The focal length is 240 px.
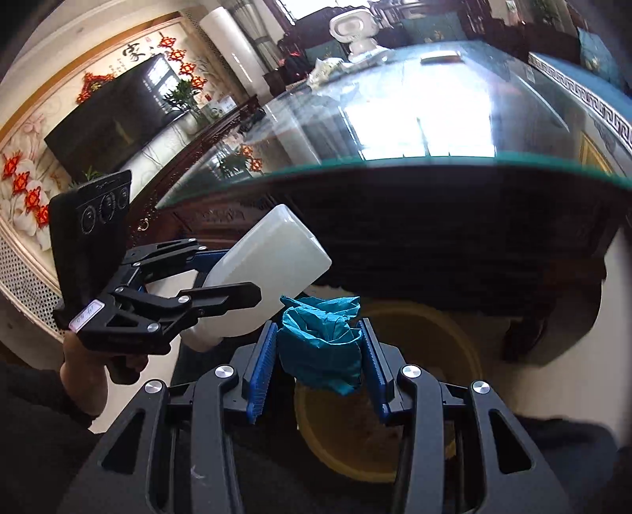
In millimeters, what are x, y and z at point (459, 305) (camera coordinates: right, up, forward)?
(211, -58, 304)

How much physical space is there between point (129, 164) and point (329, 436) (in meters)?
2.37

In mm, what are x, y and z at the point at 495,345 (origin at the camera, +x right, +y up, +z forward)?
(440, -196, 447)

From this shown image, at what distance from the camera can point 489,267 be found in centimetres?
23.5

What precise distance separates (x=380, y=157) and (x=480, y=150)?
0.308ft

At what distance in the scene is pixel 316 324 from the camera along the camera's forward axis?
0.11 meters

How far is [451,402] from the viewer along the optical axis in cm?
6.1

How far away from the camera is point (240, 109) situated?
5.830 ft

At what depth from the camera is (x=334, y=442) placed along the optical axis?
1.140 ft

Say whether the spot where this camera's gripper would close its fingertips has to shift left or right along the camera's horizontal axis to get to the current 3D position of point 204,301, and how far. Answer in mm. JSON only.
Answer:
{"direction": "left", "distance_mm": 66}

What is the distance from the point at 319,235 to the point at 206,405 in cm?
31.3

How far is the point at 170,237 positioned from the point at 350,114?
1.56 m

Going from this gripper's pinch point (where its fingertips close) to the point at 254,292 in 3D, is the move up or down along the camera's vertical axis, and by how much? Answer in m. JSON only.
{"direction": "up", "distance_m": 0.020}

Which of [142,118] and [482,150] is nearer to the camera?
[482,150]

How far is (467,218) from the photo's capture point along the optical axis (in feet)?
0.68

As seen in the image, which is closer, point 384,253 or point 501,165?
point 501,165

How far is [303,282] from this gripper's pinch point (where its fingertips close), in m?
0.04

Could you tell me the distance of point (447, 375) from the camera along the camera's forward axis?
0.36m

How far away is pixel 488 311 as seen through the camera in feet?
0.91

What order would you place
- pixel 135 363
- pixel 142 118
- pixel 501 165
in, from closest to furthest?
pixel 135 363 < pixel 501 165 < pixel 142 118

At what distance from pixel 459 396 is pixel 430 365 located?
1.419 feet

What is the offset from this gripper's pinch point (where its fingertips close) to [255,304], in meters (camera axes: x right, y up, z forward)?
(-0.038, 0.013, 0.015)

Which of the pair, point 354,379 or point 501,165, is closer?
point 354,379

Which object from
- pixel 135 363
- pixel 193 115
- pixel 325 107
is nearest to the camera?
pixel 135 363

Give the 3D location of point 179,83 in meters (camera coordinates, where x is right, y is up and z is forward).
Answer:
(-1.314, 1.773, 1.584)

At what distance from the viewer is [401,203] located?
0.24 meters

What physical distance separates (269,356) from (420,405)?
67mm
